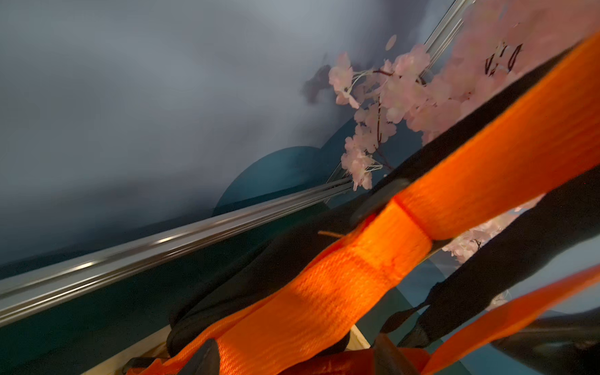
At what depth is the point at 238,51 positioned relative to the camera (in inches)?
9.48

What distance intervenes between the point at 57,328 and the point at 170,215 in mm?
170

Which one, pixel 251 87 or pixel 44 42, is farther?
pixel 251 87

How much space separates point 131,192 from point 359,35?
1.200ft

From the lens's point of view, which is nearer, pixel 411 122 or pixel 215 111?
pixel 215 111

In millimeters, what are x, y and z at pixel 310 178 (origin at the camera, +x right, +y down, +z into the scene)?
(27, -19, 607)

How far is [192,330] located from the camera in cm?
16.2

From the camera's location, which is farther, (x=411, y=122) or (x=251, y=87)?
(x=411, y=122)

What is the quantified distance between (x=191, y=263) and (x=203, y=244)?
3.5cm

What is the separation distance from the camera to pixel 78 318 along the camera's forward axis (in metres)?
0.263

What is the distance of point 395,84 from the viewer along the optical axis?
327 mm

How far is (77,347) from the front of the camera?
0.809 feet

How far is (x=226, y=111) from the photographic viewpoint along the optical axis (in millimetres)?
282

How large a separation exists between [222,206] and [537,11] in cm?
47.8

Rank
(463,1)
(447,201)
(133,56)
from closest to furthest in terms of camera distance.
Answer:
(447,201)
(133,56)
(463,1)

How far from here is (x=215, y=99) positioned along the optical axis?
0.261m

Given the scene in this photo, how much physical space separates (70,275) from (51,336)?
66 mm

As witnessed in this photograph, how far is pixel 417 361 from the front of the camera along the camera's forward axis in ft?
0.423

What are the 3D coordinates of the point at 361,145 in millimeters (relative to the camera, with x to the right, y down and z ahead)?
(115, -72, 439)

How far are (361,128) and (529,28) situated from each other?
0.231m

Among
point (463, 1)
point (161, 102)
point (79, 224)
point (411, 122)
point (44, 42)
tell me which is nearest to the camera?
point (44, 42)

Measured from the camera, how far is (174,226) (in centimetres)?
37.3

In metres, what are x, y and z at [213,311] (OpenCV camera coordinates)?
(-0.061, 0.083, 0.155)
